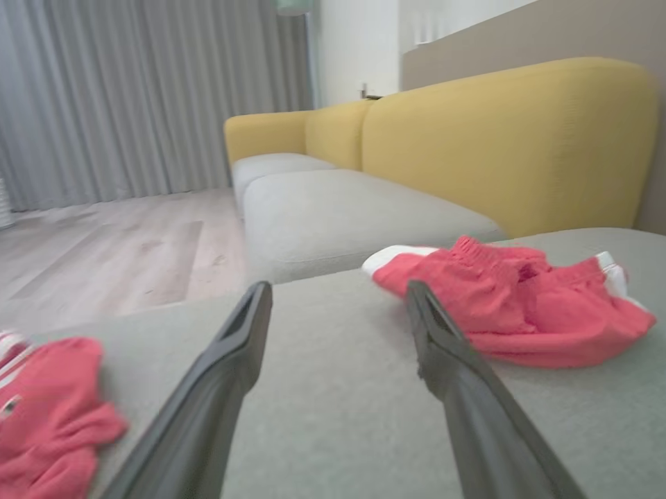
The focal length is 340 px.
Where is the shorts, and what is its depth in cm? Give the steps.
Location: (517, 319)
Endpoints: (383, 289), (654, 318)
Span in the image = √((654 − 383)² + (318 − 289)²) = 273 px
Real span ≈ 21.6 cm
Distance from the camera = focal length × real span ÷ span in the image = 340 × 21.6 ÷ 273 = 26.9 cm
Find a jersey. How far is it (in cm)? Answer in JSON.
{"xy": [10, 408], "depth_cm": 20.7}
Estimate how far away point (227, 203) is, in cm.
271.0
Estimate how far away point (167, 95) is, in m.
3.072
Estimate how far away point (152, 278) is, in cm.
143.5
